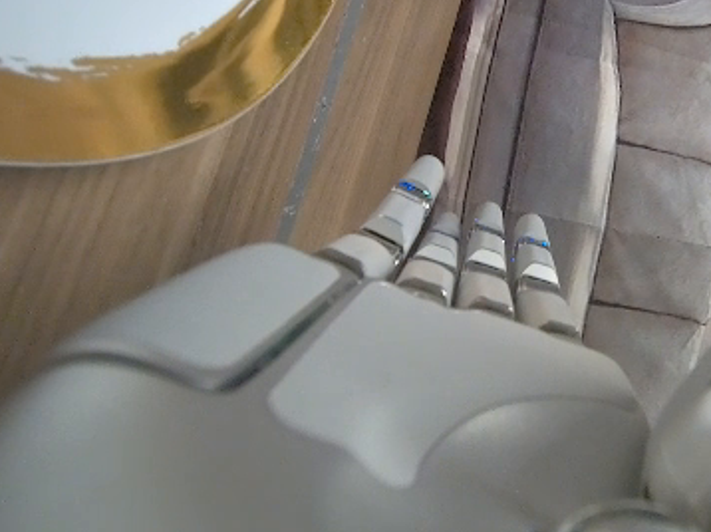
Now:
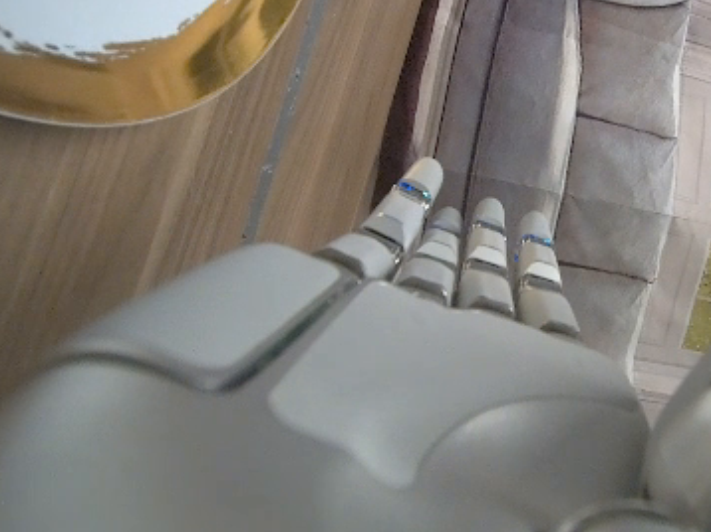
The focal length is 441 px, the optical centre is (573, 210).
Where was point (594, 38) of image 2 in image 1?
[633, 61]
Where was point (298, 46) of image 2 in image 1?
[325, 72]
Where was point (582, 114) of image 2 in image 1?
[623, 141]
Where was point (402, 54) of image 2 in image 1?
[432, 84]
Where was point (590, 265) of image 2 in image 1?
[636, 305]
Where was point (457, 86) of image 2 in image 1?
[490, 116]
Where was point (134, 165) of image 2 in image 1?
[121, 210]
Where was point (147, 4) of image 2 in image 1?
[139, 11]
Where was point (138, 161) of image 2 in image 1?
[126, 205]
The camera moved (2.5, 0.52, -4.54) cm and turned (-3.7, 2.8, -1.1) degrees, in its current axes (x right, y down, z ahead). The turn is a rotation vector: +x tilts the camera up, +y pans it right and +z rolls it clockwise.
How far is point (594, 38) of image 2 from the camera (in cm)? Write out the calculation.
Match in image 1: (633, 61)
Lens distortion: small, but non-square pixels can throw off triangulation
Depth by eye ≈ 61.1 cm
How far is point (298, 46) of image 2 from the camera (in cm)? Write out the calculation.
Match in image 1: (325, 72)
Lens distortion: small, but non-square pixels can throw off triangulation
Depth by eye ≈ 30.7 cm
